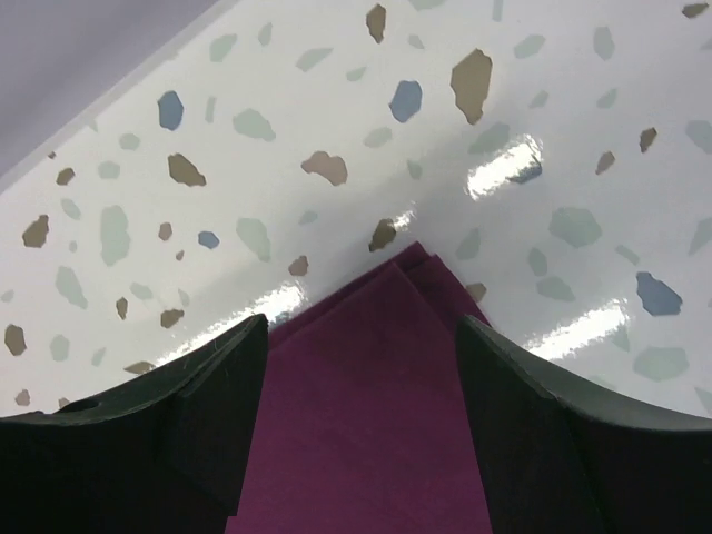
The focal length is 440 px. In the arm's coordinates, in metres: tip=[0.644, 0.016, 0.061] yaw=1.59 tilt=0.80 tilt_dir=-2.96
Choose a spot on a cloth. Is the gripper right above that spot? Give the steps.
Cloth: pixel (362, 442)
Going straight down, the gripper lands at: (375, 308)
Error right in the image ≈ -0.006 m
Error up in the image ≈ -0.061 m
Image right, in the arm's axes = (cos(yaw), sin(yaw)) = (cos(1.59), sin(1.59)) = (-0.019, 1.000)
Image up, in the arm's axes = (-sin(yaw), cos(yaw)) = (-1.000, -0.019)
Move = error right × image right + error up × image up = -0.006 × (-0.019, 1.000) + (-0.061) × (-1.000, -0.019) = (0.061, -0.005) m
Target = tip + move = (0.644, 0.016) + (0.061, -0.005) = (0.705, 0.011) m
Length of the move = √(0.061² + (-0.005)²) = 0.061 m
Lined up (within 0.02 m)? 0.061 ≥ 0.02, so no
